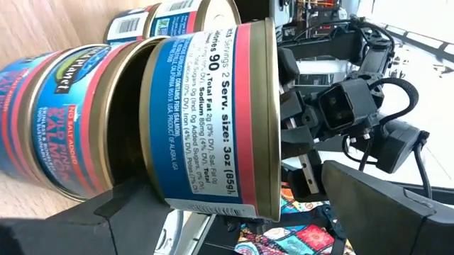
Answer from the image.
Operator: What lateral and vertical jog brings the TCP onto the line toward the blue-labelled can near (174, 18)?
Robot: 4.9 cm to the left / 7.4 cm up
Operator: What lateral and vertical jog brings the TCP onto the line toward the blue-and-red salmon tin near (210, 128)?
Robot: 1.6 cm to the left / 3.1 cm up
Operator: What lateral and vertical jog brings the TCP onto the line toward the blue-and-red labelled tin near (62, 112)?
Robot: 7.3 cm to the left / 3.2 cm up
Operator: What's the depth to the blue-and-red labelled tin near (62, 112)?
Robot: approximately 8.6 cm
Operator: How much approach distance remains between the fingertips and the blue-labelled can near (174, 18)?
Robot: approximately 8.1 cm
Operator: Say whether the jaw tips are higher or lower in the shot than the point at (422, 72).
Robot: lower
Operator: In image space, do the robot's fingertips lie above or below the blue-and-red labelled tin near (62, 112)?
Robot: below
